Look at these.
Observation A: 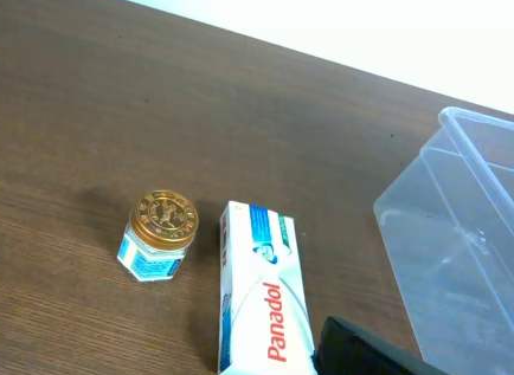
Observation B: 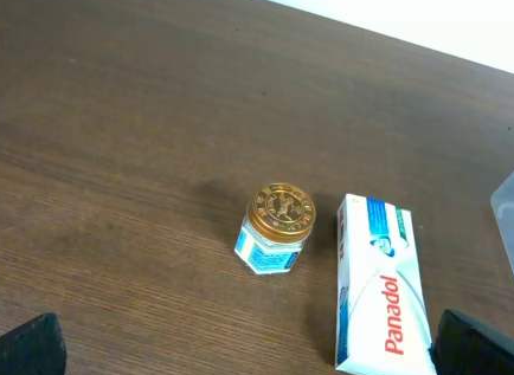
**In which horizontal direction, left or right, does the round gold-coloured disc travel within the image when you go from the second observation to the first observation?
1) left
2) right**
1) left

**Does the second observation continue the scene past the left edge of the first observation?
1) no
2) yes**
2) yes

